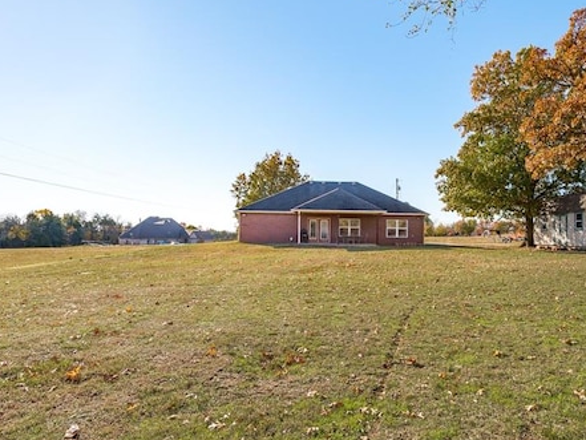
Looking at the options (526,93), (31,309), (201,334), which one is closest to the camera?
(201,334)

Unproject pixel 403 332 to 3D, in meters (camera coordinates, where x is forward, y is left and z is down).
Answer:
(6.57, -1.80, 1.83)

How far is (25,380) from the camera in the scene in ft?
17.1

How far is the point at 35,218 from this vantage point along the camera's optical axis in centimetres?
6654

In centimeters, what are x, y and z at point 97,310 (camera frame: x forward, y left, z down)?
(913, 395, 187)

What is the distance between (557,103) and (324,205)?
1588 cm

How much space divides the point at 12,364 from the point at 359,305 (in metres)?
5.78

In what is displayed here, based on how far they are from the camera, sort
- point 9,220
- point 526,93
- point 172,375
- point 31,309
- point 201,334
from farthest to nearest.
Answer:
point 9,220 > point 526,93 > point 31,309 > point 201,334 > point 172,375

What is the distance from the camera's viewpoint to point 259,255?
2072 cm

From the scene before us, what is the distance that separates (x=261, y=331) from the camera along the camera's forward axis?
6957 millimetres

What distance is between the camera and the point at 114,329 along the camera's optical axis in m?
7.52

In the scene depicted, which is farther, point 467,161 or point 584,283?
point 467,161

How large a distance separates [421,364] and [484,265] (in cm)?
1080

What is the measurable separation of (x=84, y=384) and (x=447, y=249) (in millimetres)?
21396

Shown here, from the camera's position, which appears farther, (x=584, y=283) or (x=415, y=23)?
(x=584, y=283)

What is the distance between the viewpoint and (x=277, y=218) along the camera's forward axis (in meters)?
31.6

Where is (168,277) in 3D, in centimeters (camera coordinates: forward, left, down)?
(1412, 396, 186)

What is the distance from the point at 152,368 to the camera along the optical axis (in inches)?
215

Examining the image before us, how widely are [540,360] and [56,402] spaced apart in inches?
220

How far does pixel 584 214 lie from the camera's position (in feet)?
79.1

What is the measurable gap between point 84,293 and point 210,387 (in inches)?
309

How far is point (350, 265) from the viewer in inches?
616

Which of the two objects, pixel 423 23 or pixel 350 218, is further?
pixel 350 218
